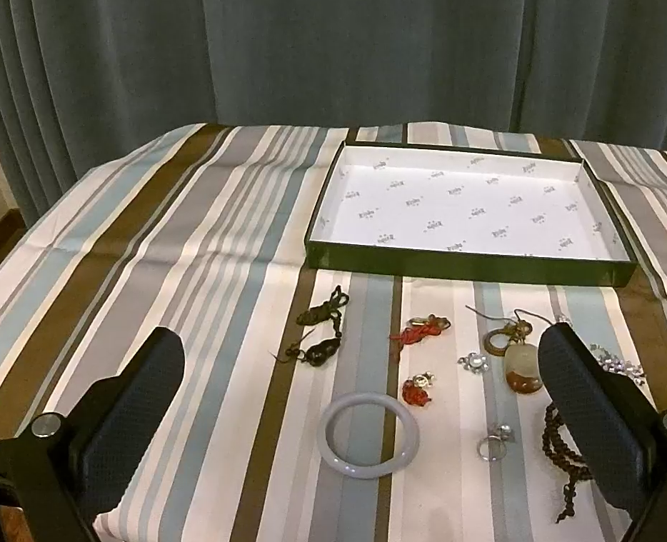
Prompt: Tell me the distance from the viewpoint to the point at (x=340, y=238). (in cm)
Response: Depth: 46.2 cm.

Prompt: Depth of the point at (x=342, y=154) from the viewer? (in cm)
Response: Roughly 54.6 cm from the viewpoint.

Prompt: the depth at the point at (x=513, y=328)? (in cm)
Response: About 35.4 cm.

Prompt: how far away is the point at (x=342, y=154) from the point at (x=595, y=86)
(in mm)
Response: It comes to 683 mm.

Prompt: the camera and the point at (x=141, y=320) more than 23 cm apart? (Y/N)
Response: Y.

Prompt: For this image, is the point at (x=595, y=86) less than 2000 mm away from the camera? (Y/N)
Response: Y.

